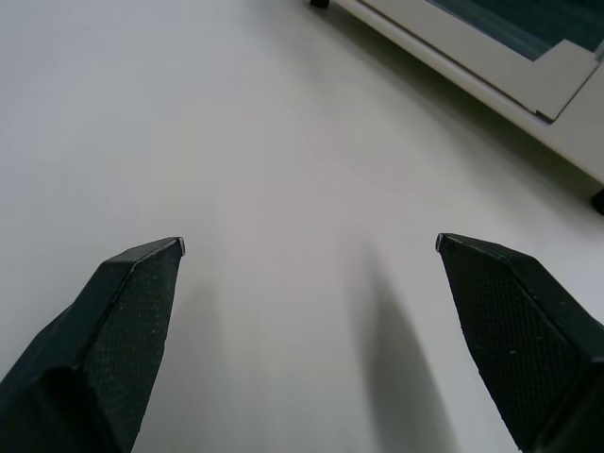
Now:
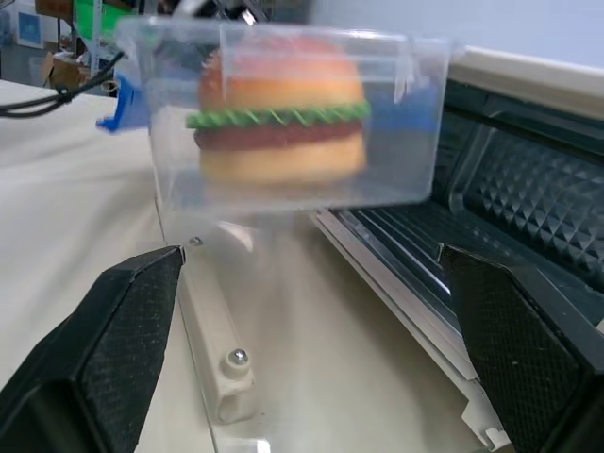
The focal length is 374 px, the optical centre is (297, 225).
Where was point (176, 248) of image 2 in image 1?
on the gripper
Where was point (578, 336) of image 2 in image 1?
on the gripper
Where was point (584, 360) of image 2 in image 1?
on the gripper
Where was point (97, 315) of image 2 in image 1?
on the gripper
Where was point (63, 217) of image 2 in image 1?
out of view
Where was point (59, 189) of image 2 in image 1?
out of view
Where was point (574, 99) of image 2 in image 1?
out of view
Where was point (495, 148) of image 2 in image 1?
out of view
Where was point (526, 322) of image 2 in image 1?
on the gripper
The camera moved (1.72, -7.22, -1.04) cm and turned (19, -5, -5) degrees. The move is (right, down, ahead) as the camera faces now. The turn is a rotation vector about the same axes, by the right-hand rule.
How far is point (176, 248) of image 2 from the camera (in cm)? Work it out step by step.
Same point in image 1: it moves with the camera, so can't triangulate
Depth ≈ 9.6 cm
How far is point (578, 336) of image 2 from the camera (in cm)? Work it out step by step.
Same point in image 1: it moves with the camera, so can't triangulate
Depth ≈ 5.8 cm
